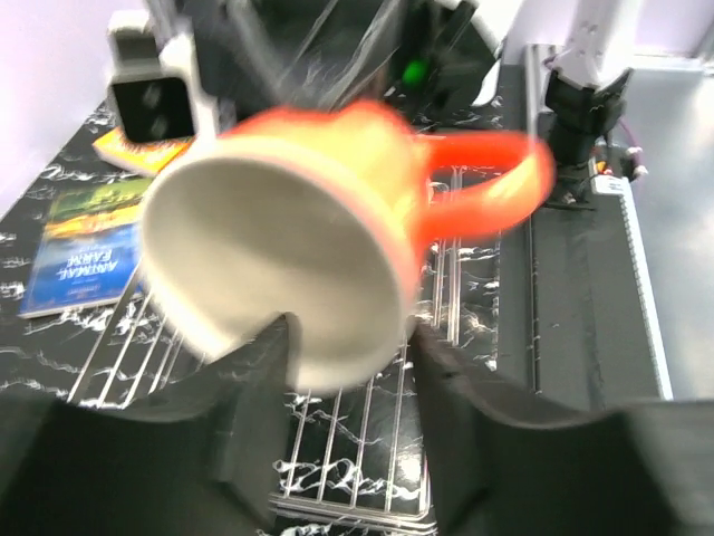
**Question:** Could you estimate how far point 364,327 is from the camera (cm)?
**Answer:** 13.6 cm

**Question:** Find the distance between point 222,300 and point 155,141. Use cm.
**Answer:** 14.9 cm

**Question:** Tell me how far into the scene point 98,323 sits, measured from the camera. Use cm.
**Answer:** 51.8 cm

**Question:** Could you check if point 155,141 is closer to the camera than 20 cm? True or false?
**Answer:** false

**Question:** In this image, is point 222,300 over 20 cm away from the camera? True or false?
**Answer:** false

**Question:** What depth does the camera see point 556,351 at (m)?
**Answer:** 0.463 m

